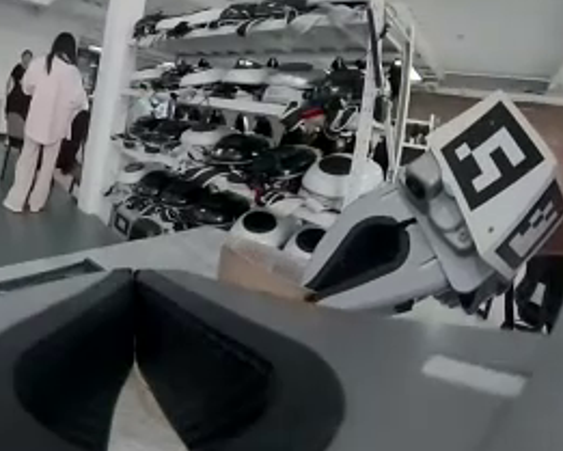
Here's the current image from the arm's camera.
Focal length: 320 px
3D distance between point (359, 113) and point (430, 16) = 11 feet
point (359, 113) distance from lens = 5 feet
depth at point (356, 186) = 5 feet
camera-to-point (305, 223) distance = 6 feet
